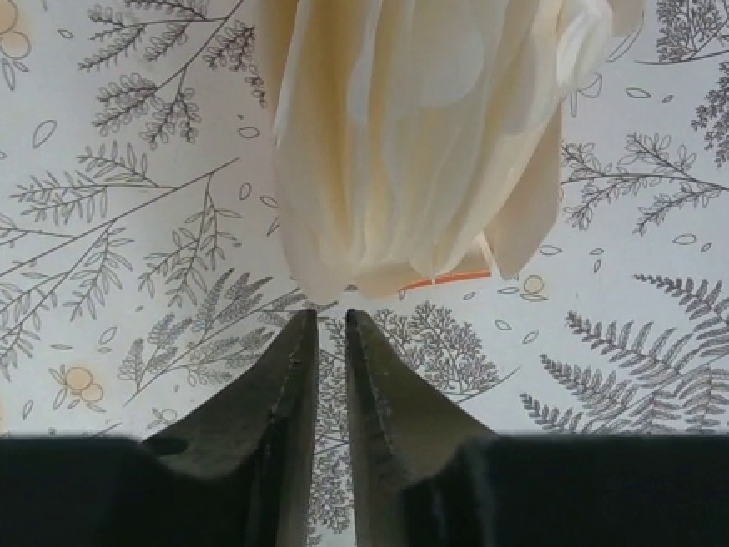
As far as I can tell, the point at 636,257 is 249 millimeters from the camera.
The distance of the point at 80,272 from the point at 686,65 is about 225 millimeters.
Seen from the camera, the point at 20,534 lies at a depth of 32 millimeters.
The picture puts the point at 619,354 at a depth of 262 millimeters.
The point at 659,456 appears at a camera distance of 34 millimeters.
